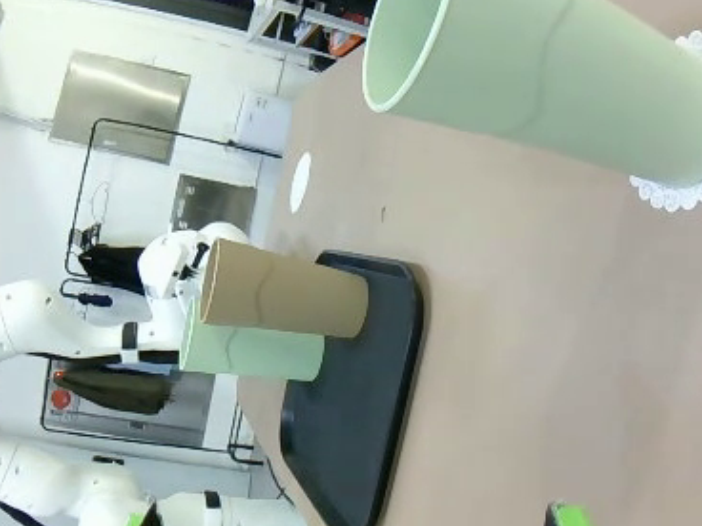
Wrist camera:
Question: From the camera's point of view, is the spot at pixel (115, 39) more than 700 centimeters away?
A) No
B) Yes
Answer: A) No

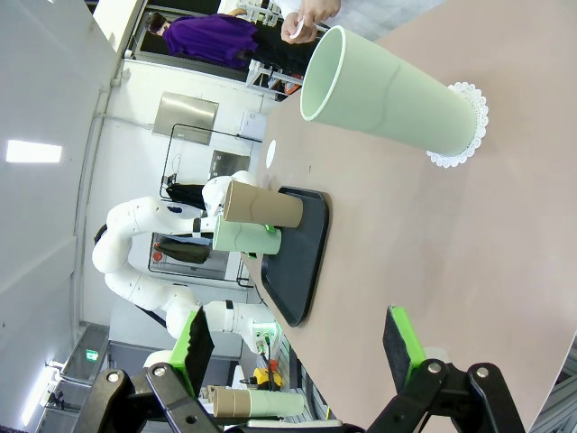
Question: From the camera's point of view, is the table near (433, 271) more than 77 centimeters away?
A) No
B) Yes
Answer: A) No

